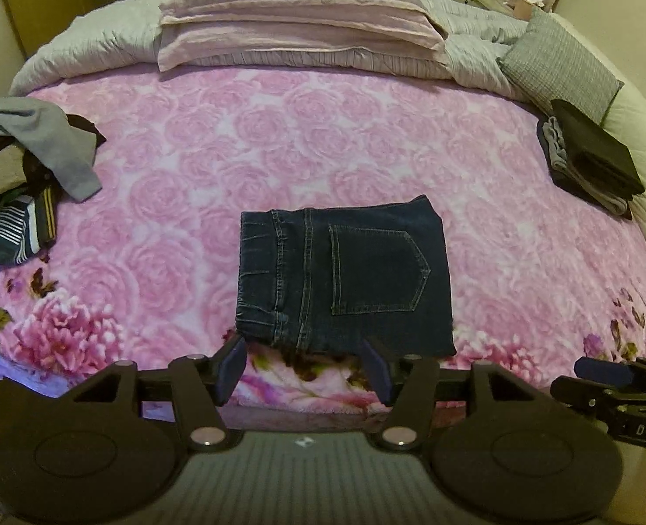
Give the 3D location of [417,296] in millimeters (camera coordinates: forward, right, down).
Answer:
(432, 128, 46)

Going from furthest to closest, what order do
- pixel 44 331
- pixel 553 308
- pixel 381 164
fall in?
pixel 381 164 > pixel 553 308 > pixel 44 331

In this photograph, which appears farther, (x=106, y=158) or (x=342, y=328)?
(x=106, y=158)

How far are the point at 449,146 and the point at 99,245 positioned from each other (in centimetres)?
72.4

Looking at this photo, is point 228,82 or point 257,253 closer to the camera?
point 257,253

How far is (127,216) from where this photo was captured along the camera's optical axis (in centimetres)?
49.5

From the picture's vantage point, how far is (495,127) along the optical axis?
2.403ft

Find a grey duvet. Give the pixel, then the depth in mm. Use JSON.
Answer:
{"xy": [113, 39], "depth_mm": 628}

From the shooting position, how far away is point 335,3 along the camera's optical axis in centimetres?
60.0

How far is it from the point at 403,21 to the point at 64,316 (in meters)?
0.920

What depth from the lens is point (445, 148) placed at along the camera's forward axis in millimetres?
662

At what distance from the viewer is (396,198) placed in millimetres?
573

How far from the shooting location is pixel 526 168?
67.3 cm

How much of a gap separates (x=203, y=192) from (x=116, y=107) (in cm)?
42.7

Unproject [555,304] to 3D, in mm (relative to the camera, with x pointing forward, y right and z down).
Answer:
(495, 430, 72)

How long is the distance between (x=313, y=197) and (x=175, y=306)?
0.286 meters

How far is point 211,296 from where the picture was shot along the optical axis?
1.460ft

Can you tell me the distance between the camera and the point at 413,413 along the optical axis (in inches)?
2.83

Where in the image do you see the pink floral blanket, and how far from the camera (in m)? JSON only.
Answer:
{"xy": [269, 138], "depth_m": 0.617}
